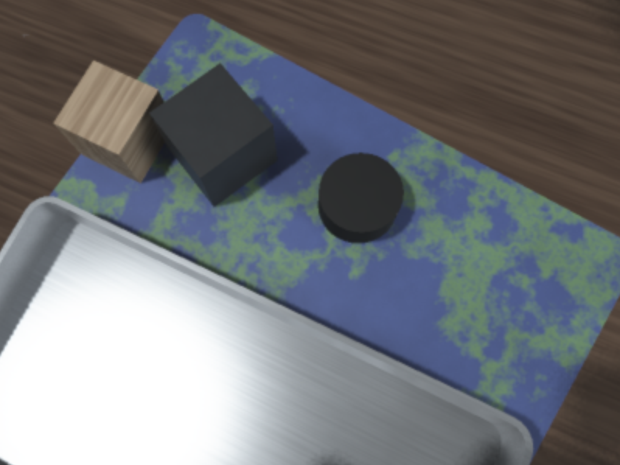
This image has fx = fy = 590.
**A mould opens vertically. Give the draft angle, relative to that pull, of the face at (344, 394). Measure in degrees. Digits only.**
90

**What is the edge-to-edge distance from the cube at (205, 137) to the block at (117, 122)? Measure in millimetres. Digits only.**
5

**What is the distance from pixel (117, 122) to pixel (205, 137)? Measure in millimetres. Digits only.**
56

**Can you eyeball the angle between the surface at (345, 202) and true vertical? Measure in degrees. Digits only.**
90

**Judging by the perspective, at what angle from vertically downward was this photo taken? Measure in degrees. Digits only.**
16

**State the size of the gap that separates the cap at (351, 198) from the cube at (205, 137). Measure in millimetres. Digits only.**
35

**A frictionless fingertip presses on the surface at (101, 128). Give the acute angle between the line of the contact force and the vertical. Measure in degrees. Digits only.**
0

